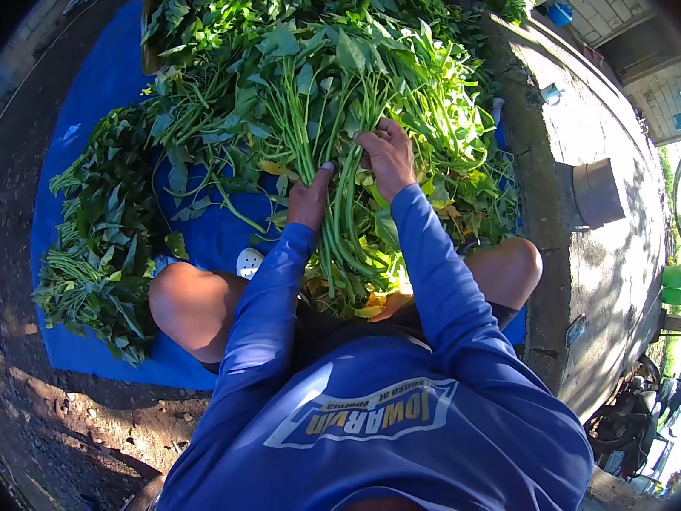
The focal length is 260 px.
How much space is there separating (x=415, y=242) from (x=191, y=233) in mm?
689

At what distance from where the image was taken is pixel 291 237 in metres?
0.410

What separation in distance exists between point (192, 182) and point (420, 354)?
816 mm

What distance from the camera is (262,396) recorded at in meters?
0.294

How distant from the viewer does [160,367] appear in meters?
0.677

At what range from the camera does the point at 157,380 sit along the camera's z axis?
68.3 cm

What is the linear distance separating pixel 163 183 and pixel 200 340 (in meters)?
0.660

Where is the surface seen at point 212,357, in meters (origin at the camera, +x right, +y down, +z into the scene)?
(-0.205, 0.161, 0.360)

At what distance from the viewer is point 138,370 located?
0.656 meters

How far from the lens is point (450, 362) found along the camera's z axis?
30.3cm

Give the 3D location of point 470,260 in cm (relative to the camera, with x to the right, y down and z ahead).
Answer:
(29.3, 0.9, 54.0)

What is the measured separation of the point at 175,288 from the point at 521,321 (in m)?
1.177

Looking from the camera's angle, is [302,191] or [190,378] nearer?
[302,191]

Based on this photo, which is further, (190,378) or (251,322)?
(190,378)

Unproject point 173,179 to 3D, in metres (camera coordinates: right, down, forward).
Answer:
(-0.550, -0.256, 0.714)

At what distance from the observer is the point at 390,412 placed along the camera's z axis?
236 millimetres

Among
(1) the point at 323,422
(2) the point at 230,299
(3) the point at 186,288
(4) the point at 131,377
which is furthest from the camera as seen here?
(4) the point at 131,377

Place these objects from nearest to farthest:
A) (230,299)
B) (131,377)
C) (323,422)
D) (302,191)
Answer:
(323,422), (230,299), (302,191), (131,377)

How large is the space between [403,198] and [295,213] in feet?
0.564

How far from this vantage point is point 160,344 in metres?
0.656

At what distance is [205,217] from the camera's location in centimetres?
75.0

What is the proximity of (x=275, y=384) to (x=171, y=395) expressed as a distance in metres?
0.702
